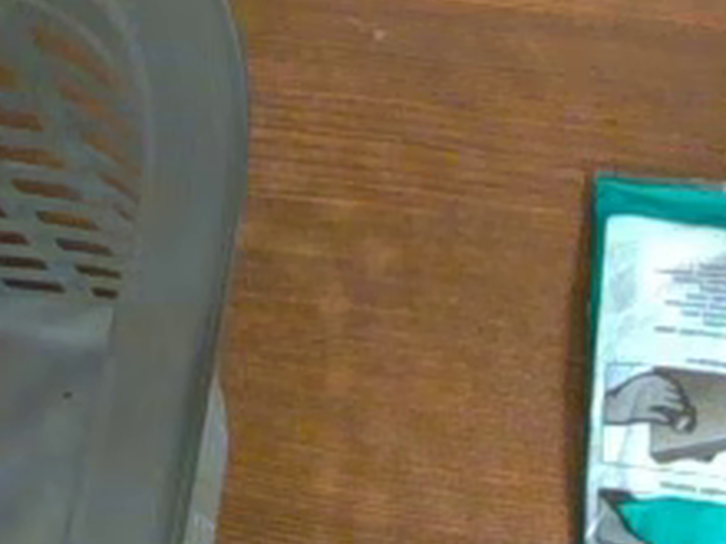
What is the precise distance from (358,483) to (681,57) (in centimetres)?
23.7

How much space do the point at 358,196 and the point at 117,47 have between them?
0.970 ft

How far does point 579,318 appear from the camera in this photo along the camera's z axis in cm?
45.0

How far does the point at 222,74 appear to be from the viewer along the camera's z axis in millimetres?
165

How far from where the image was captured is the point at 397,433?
44.0 centimetres

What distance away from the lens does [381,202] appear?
1.536 ft

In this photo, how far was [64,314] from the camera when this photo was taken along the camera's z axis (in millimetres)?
452

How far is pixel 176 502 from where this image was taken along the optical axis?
150 mm

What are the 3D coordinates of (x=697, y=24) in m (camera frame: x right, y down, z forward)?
(0.154, -0.114, 0.484)

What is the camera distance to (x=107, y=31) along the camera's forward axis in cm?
18.0

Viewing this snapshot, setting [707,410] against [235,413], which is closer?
[707,410]

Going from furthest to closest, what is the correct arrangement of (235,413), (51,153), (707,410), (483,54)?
1. (483,54)
2. (235,413)
3. (707,410)
4. (51,153)

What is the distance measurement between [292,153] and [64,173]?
0.590 feet

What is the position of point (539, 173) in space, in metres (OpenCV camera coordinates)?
(0.077, -0.044, 0.468)

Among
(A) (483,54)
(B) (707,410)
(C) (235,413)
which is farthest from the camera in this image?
(A) (483,54)

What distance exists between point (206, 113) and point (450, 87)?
33.0 cm

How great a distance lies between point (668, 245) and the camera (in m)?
0.439

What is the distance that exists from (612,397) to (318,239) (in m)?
0.138

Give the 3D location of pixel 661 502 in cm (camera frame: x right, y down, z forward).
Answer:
(11.1, 8.5, 40.9)

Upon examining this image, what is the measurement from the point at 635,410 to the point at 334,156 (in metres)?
0.166

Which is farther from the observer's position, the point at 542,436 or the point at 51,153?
the point at 542,436

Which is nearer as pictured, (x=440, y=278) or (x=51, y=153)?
(x=51, y=153)

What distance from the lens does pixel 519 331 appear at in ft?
1.474
